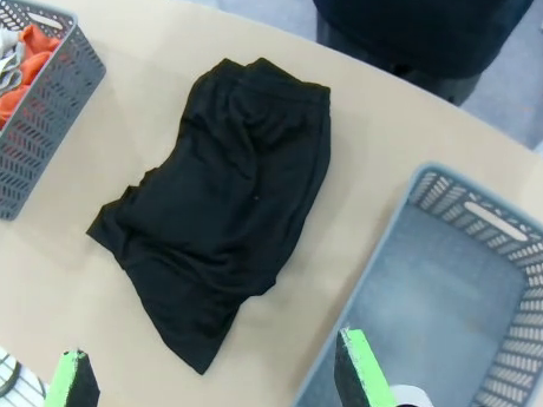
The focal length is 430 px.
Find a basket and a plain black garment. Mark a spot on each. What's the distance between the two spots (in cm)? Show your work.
Basket: pixel (40, 122), depth ≈ 51.9 cm
Plain black garment: pixel (203, 236), depth ≈ 49.1 cm
Gap in the image plane ≈ 27.5 cm
Depth gap = 51.9 − 49.1 = 2.8 cm
Total distance = √(gap in the image plane² + depth gap²) = √(27.5² + 2.8²) = 27.6 cm
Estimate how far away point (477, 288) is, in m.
0.472
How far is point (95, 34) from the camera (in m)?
0.608
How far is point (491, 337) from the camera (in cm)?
46.2
